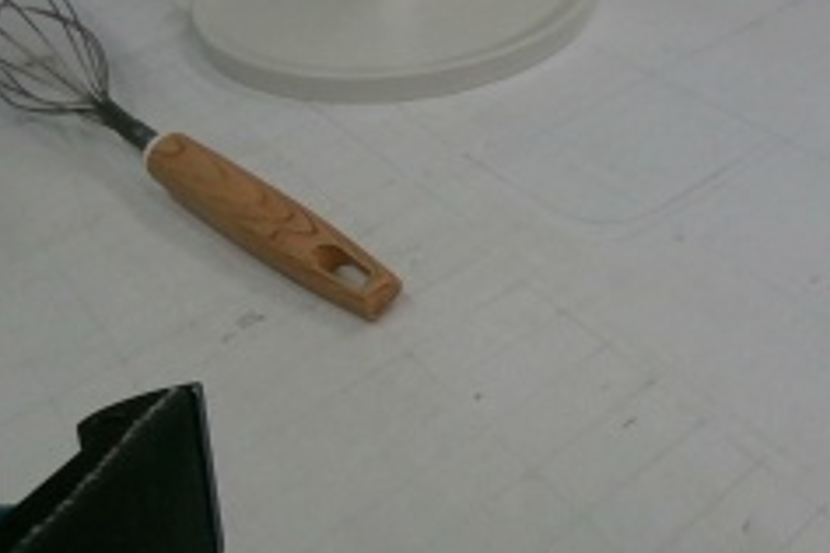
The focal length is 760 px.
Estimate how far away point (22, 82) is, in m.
0.370
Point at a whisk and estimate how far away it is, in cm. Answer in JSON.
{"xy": [22, 40], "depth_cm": 40.0}
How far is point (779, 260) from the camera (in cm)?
25.6
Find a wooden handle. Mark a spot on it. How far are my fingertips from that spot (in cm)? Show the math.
Where the fingertips would meet: pixel (542, 428), depth ≈ 11.2 cm
Wooden handle: pixel (222, 194), depth ≈ 26.7 cm
Forward = object depth - fingertip depth = 26.7 - 11.2 = 15.5 cm
Right of the fingertips ≈ -10.0 cm
Down from the fingertips ≈ -7.3 cm
Straight-line distance = √(forward² + right² + down²) = √(15.5² + (-10.0)² + (-7.3)²) = 19.8 cm
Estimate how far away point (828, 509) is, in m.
0.195
